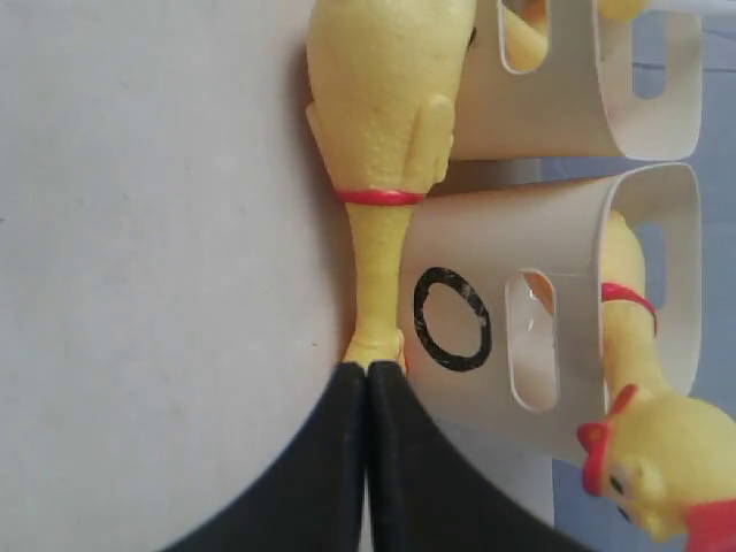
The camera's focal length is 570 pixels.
Query: Which has the larger distance to the camera, pixel (666, 511) or pixel (474, 493)?
1. pixel (666, 511)
2. pixel (474, 493)
Result: 1. pixel (666, 511)
Query: which one closer to camera, pixel (367, 242) or pixel (120, 527)?
1. pixel (120, 527)
2. pixel (367, 242)
Result: 1. pixel (120, 527)
Query: Please tell me whether pixel (167, 409) or pixel (271, 94) is farther from the camera.
1. pixel (271, 94)
2. pixel (167, 409)
Result: 1. pixel (271, 94)
Query: Tell me how far it is between pixel (666, 511) and pixel (474, 493).
1. 14.7 centimetres
2. 10.0 centimetres
3. 6.8 centimetres
Result: 1. 14.7 centimetres
Query: Guess how far pixel (429, 36) is from the lens.
1. 76.3 centimetres
2. 27.8 centimetres
3. 54.5 centimetres
4. 38.9 centimetres
Result: 2. 27.8 centimetres
Query: How far off is pixel (271, 94) from pixel (367, 242)?
1. 9.5 centimetres
2. 14.3 centimetres
Result: 1. 9.5 centimetres
